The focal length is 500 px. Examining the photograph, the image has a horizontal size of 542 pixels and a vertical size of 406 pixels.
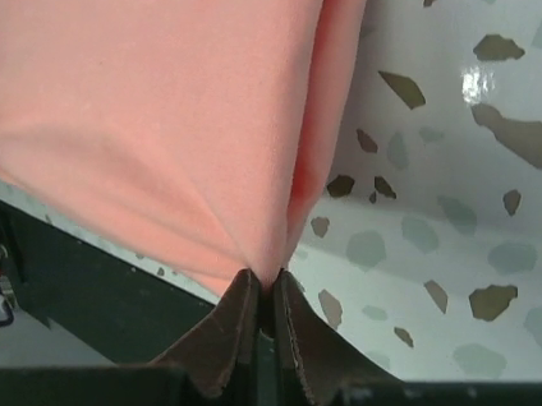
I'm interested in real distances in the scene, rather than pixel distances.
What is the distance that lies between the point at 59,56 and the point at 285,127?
0.482 feet

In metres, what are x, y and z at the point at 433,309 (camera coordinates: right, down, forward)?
(0.062, 0.041, 0.190)

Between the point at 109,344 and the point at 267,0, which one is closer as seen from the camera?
the point at 267,0

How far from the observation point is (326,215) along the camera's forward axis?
20.6cm

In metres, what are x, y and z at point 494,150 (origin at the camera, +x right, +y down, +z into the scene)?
(0.067, -0.016, 0.152)

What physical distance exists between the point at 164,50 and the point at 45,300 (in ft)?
1.161

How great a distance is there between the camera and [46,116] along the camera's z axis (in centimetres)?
24.2

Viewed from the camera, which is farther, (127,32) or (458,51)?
(127,32)

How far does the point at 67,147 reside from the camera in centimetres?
22.8

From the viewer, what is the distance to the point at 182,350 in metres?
0.083

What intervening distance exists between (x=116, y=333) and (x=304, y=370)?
348 millimetres

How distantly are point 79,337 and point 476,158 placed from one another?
15.48 inches

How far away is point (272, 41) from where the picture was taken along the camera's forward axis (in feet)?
0.487

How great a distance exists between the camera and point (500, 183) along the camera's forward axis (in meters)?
0.154

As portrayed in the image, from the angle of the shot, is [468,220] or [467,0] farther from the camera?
[468,220]

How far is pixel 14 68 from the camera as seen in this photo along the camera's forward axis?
0.851 feet

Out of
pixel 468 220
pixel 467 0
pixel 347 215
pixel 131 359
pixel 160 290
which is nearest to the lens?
pixel 467 0

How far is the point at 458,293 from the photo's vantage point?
17.9 centimetres

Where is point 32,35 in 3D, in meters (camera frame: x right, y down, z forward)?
(-0.118, -0.083, 0.249)

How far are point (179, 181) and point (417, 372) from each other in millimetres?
156

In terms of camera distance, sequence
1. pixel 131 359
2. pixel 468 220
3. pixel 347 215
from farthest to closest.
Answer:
pixel 131 359 > pixel 347 215 > pixel 468 220

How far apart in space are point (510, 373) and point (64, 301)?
0.451 metres

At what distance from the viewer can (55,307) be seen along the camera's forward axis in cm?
45.2
